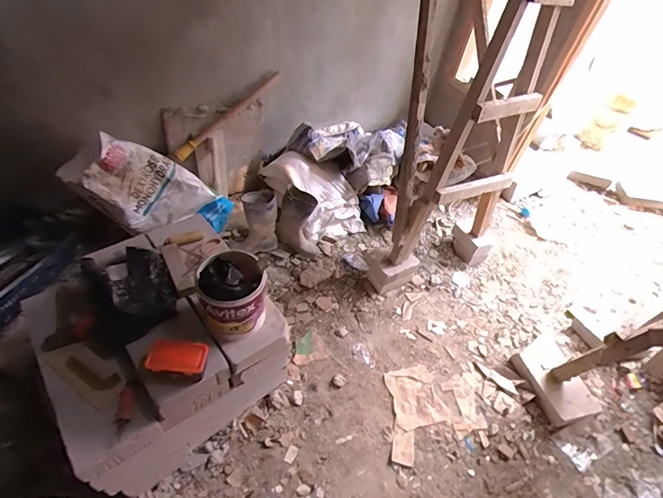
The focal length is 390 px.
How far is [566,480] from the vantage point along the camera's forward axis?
1.42m

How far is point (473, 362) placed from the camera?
67.33 inches

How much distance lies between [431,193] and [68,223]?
1761 mm

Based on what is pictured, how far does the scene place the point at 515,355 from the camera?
1.72 m

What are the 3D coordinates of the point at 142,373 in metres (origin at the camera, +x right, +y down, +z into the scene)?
(-0.493, 0.324, 1.028)

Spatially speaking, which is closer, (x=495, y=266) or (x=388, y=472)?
(x=388, y=472)

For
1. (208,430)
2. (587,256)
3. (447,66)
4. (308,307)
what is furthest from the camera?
(447,66)

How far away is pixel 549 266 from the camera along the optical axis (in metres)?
2.17

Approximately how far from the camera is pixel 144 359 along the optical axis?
1043 millimetres

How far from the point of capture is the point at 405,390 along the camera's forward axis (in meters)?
1.59

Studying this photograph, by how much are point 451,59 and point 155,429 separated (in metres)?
2.53

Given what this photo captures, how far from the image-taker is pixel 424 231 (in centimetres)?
223.6

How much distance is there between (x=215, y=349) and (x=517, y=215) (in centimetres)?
202.6

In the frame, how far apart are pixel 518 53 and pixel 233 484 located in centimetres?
230.5

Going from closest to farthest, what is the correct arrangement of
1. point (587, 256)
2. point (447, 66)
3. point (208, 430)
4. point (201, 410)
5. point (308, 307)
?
point (201, 410) < point (208, 430) < point (308, 307) < point (587, 256) < point (447, 66)

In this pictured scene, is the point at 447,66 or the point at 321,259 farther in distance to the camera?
the point at 447,66

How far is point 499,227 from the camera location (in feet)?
7.68

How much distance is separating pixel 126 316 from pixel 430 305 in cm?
130.9

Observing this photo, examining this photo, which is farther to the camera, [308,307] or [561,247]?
[561,247]

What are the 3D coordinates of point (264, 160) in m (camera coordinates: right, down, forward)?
(-0.394, -0.520, 2.311)

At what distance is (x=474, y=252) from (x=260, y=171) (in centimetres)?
128.4

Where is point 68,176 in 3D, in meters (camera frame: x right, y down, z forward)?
(-1.097, -0.302, 1.645)

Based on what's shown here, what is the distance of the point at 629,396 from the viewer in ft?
5.54
